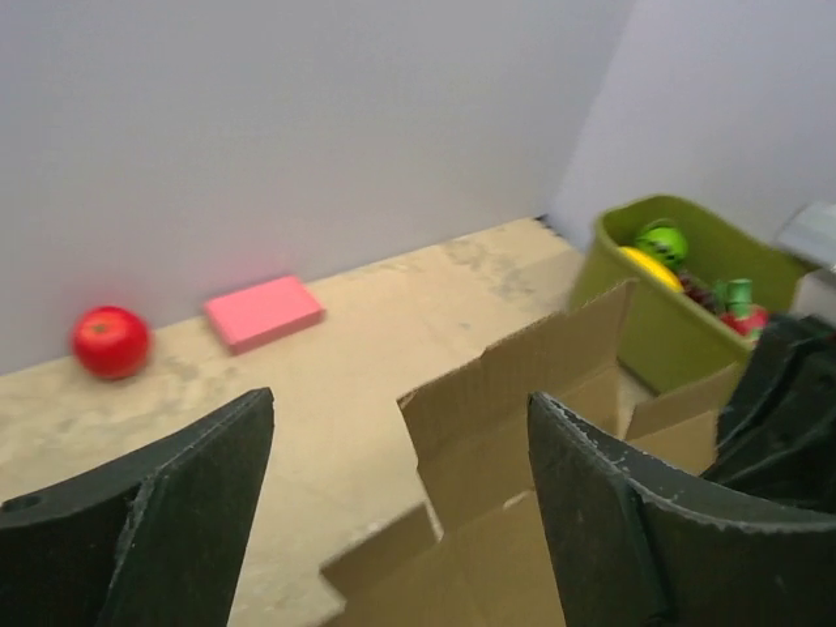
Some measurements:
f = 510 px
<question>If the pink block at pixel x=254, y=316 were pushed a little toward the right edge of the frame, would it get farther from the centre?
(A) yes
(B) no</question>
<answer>B</answer>
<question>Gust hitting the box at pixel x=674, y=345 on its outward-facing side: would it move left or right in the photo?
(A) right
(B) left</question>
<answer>B</answer>
